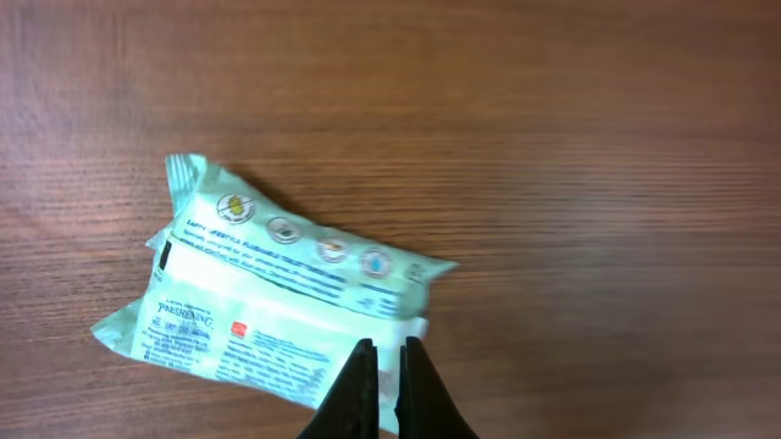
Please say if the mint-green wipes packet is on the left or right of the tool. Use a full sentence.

The mint-green wipes packet lies to the gripper's left.

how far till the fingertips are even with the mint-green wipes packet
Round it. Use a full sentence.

Ignoring sideways offset, the mint-green wipes packet is ahead of the fingertips along the tool axis by 5 cm.

